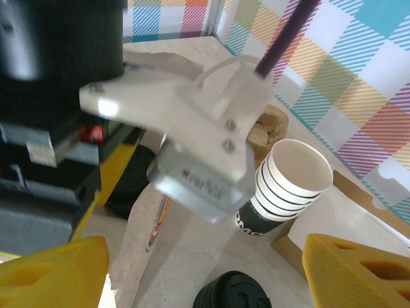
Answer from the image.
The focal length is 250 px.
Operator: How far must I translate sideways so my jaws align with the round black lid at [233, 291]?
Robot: right 3.7 centimetres
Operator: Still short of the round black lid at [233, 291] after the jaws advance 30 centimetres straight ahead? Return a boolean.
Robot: false
